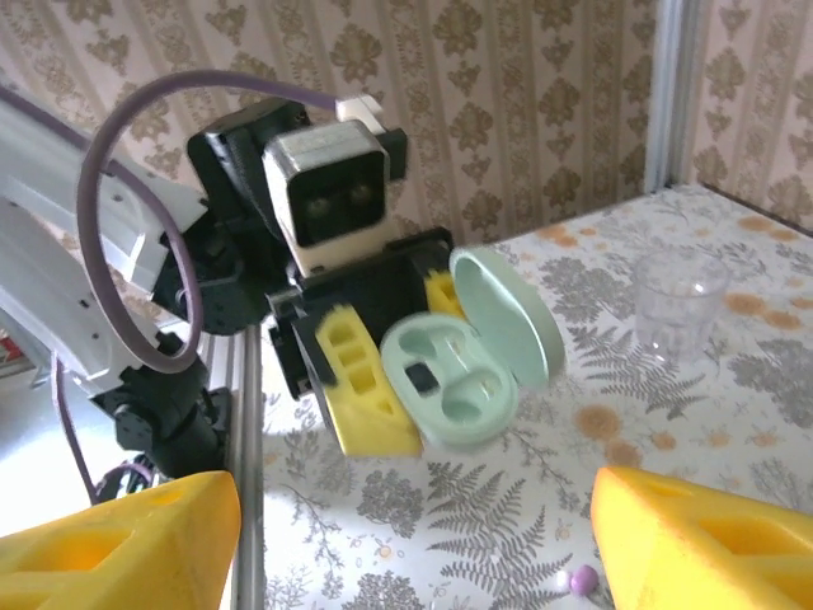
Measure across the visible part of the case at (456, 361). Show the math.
Real size ≈ 5.9 cm
Edge pixels: (407, 411), (531, 287)
Size in the image = √((531 - 407)² + (411 - 287)²) = 175 px
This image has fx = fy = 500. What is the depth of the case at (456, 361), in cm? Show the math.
Depth = focal length · real size / size in the image = 500 · 5.9 / 175 = 16.9 cm
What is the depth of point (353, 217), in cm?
20.5
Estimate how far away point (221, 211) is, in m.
0.295
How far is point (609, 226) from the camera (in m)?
0.729
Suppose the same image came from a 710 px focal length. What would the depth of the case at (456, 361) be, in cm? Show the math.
Depth = focal length · real size / size in the image = 710 · 5.9 / 175 = 23.9 cm
